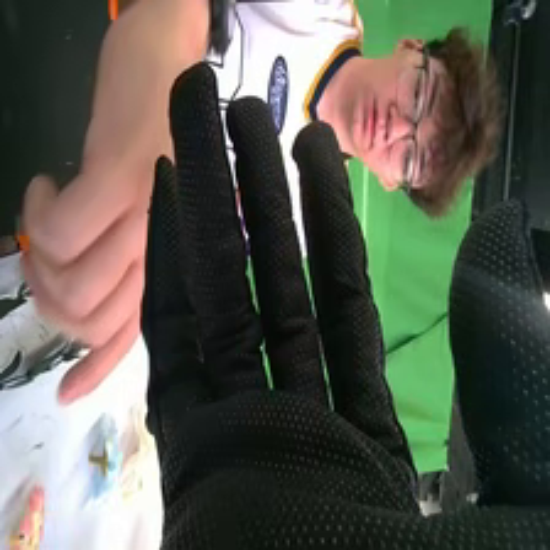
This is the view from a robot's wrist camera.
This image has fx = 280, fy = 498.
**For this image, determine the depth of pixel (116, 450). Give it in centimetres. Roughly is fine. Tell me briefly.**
Roughly 27 cm.

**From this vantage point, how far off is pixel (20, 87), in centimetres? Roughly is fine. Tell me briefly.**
19 cm, roughly.

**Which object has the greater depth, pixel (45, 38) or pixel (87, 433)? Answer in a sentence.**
It's pixel (87, 433).

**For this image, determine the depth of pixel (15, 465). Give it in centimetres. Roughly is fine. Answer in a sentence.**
It's roughly 19 cm from the lens.

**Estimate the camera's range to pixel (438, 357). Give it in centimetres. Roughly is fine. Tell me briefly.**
Estimated at 139 cm.

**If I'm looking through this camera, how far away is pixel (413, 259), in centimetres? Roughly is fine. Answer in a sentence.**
The depth is 135 cm.

